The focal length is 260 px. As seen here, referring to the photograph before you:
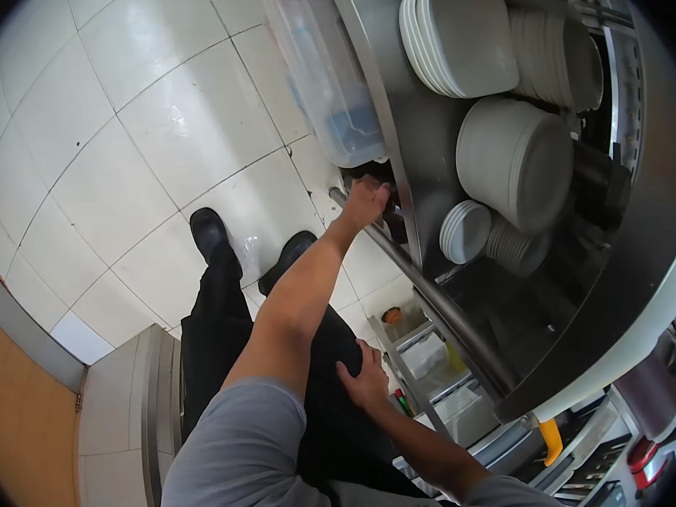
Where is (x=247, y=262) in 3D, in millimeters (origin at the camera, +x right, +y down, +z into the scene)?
(-326, 30, 903)

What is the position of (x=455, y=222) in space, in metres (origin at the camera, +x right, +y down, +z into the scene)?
(0.191, -0.051, 0.392)

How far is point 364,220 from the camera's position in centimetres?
50.7

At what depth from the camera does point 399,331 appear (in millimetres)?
1494

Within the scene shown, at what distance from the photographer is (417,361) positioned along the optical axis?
1243mm

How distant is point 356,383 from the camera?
496 millimetres

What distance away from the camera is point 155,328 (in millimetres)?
877

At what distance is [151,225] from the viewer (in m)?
0.676

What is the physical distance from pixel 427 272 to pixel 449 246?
0.284ft

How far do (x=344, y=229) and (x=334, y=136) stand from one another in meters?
0.170

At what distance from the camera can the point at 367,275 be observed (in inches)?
47.30

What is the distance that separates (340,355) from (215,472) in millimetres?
507

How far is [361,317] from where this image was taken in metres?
1.375

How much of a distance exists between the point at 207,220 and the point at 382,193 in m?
0.567

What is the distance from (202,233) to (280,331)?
0.604m

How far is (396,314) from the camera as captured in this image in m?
1.375

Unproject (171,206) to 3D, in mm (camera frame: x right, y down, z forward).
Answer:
(-529, -154, 698)
